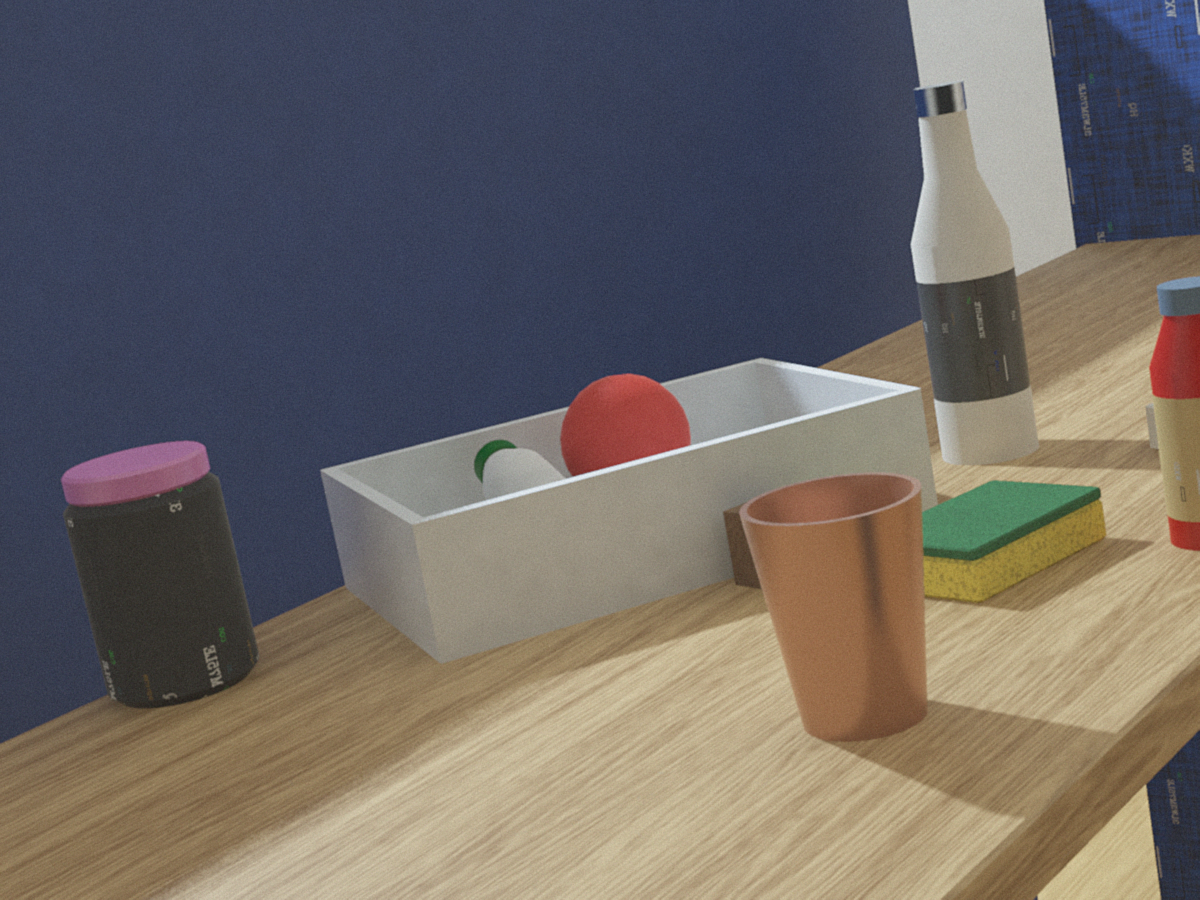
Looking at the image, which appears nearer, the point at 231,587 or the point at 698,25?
the point at 231,587

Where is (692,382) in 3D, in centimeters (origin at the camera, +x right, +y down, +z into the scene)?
(5.9, -4.3, 122.4)

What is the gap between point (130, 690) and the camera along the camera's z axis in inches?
39.06

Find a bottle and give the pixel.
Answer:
[968, 295]

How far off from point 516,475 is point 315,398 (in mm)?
358

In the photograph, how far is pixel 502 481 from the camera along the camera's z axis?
1.08 meters

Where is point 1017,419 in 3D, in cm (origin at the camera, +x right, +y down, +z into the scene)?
(25.6, -1.9, 117.3)

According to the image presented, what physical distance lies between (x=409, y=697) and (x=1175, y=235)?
1.24 m

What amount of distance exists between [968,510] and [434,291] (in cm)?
61.9

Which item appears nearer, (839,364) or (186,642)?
(186,642)

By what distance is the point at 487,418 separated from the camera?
5.033ft

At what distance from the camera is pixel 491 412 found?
60.55 inches

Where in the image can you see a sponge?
(1005, 536)

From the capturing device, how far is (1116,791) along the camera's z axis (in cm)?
73.4

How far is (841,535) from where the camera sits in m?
0.75

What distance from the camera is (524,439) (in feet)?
3.90

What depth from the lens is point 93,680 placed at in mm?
1240

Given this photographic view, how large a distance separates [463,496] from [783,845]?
1.703 feet

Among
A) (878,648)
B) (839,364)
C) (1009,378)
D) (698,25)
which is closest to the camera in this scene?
(878,648)
